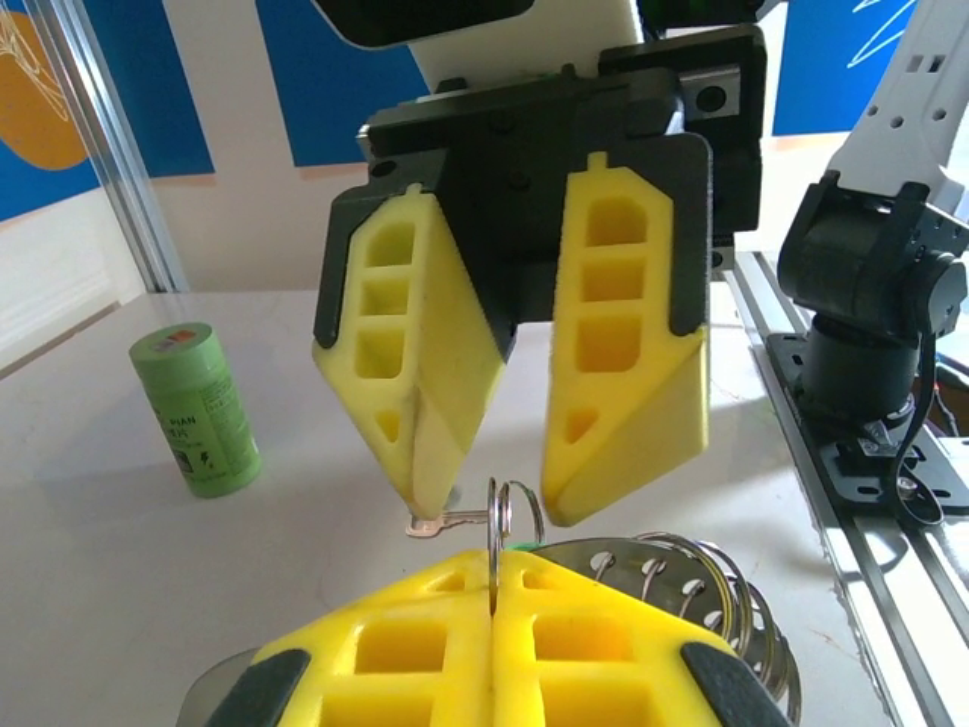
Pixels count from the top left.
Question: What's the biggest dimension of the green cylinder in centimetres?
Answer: ~11 cm

